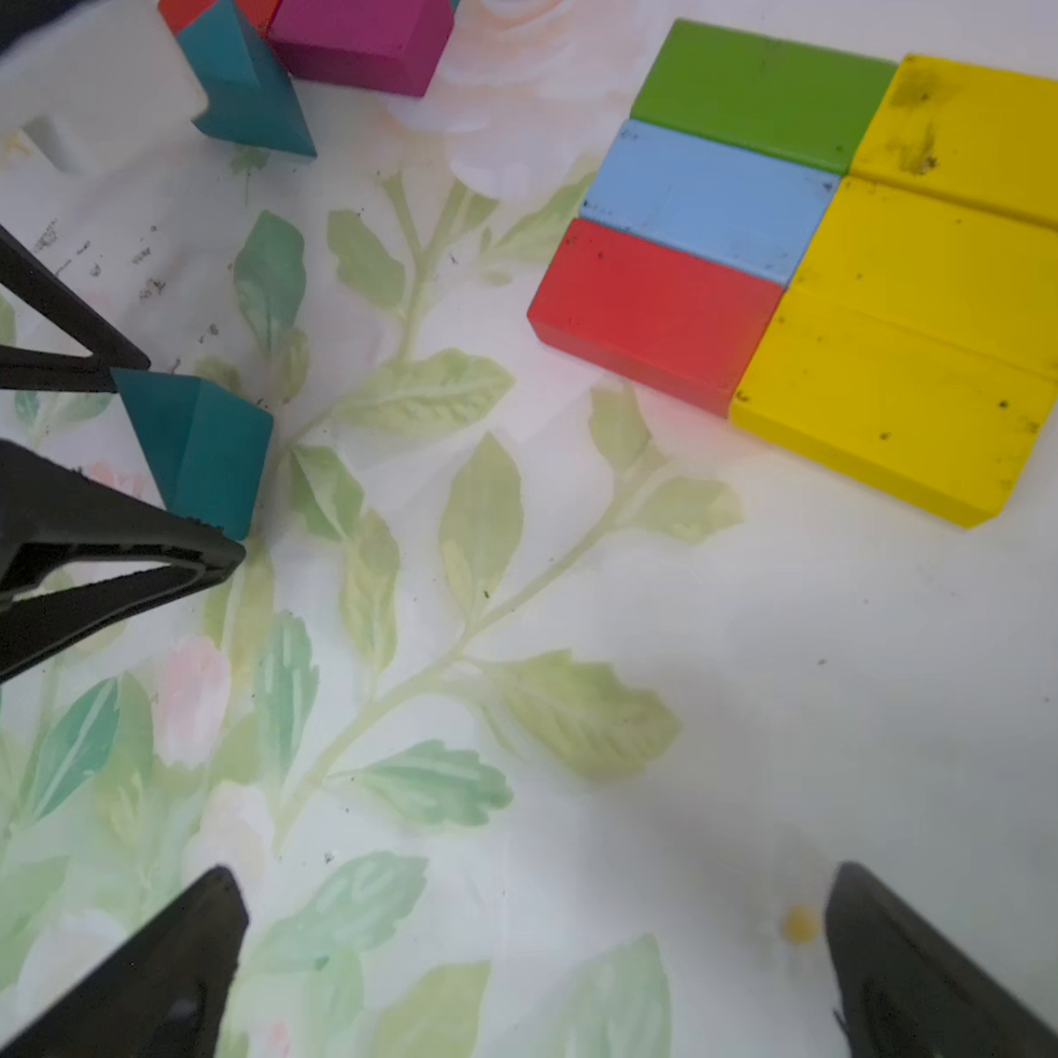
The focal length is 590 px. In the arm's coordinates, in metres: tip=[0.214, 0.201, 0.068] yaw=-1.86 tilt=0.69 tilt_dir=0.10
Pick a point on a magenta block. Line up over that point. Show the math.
Magenta block: pixel (361, 43)
Going straight down, the gripper lands at: (609, 800)
Error right in the image ≈ -0.077 m
Error up in the image ≈ 0.224 m
Image right, in the arm's axes = (cos(yaw), sin(yaw)) = (cos(-1.86), sin(-1.86)) = (-0.285, -0.958)
Image up, in the arm's axes = (-sin(yaw), cos(yaw)) = (0.958, -0.285)
Move = error right * image right + error up * image up = -0.077 * (-0.285, -0.958) + 0.224 * (0.958, -0.285) = (0.237, 0.010) m
Goal = tip + move = (0.214, 0.201) + (0.237, 0.010) = (0.451, 0.211) m
Length of the move = sqrt(0.237^2 + 0.010^2) = 0.237 m
Lined up before moving (within 0.02 m)? 0.237 >= 0.02, so no
